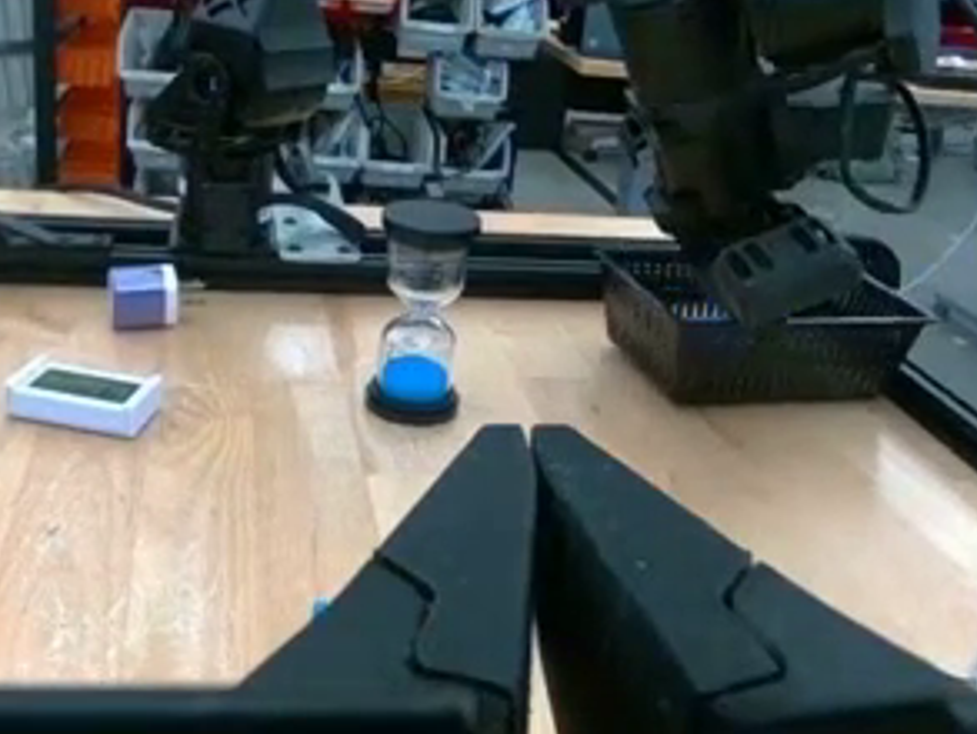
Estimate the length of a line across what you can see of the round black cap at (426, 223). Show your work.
Physical span: about 4.3 cm
Endpoints: (385, 223), (478, 223)
Span in the image = 478 - 385 = 93 px
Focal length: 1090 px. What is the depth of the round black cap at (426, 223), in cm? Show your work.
Distance = focal length * physical span / span in the image = 1090 * 4.3 / 93 = 50.4 cm
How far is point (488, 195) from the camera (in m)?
2.343
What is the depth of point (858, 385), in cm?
57.9
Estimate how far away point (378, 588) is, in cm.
7.0
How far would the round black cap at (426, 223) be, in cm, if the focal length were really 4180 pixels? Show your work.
Distance = focal length * physical span / span in the image = 4180 * 4.3 / 93 = 193.3 cm
